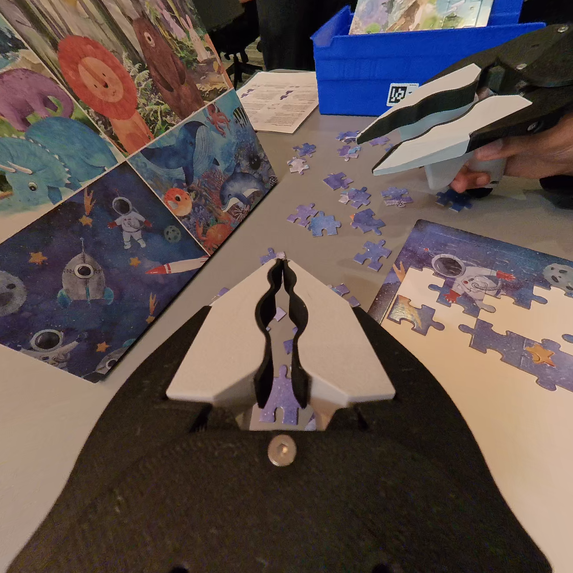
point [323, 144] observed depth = 14.9 in
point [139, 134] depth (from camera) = 8.0 in
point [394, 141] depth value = 14.2 in
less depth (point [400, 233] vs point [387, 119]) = point [387, 119]
